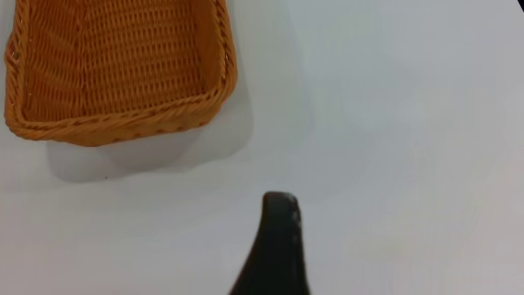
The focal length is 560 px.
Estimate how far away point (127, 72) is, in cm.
56.8
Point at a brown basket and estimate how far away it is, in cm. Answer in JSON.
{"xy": [117, 28], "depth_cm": 60.0}
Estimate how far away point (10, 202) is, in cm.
50.8
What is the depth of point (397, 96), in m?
0.527
